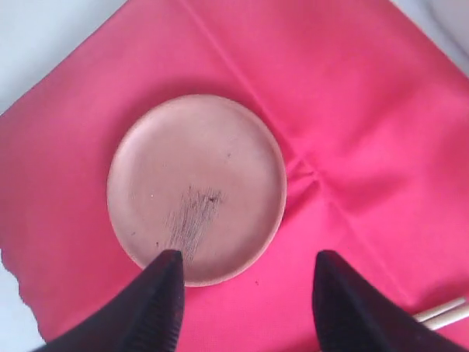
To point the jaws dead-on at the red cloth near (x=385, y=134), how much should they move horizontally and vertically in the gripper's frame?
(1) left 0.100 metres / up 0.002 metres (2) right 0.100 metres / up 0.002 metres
(2)
